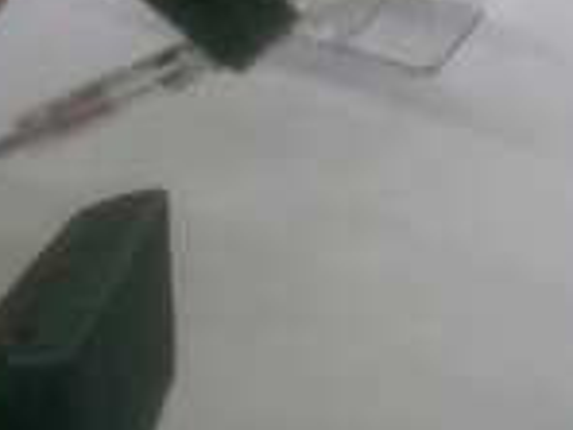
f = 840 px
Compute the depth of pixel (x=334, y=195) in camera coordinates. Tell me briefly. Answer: 287 millimetres, roughly.
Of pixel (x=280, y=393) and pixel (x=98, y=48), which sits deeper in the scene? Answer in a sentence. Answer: Pixel (x=98, y=48) is farther.
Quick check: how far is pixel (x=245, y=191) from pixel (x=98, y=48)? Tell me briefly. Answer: Best guess: 114 millimetres.
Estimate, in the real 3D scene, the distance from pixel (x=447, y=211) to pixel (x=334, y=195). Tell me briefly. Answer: Straight line: 38 millimetres.
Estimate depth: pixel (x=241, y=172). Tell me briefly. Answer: Somewhere near 297 millimetres.
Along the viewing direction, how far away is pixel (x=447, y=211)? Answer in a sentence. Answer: It's 278 millimetres away.
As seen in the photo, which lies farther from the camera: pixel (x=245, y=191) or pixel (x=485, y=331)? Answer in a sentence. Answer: The more distant is pixel (x=245, y=191).
